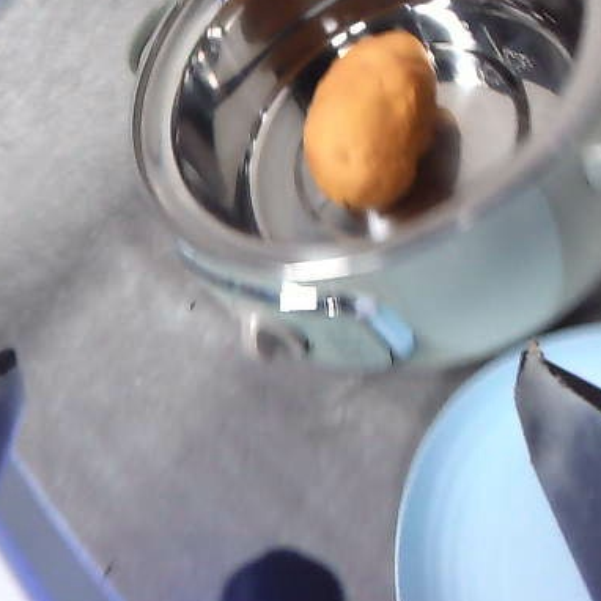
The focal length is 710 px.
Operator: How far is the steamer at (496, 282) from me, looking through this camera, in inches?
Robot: 11.5 inches
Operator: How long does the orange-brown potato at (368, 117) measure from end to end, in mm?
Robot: 93 millimetres
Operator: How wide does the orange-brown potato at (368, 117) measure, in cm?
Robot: 6.6 centimetres
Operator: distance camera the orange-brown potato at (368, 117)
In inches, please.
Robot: 13.5 inches
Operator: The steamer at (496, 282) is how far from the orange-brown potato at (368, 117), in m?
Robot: 0.103 metres
